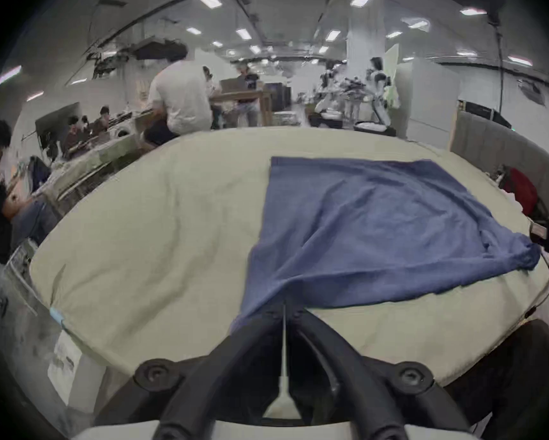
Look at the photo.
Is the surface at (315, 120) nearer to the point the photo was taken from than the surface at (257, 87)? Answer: no
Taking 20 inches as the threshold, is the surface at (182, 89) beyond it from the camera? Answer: yes
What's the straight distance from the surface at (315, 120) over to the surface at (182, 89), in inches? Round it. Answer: They're about 111 inches apart.
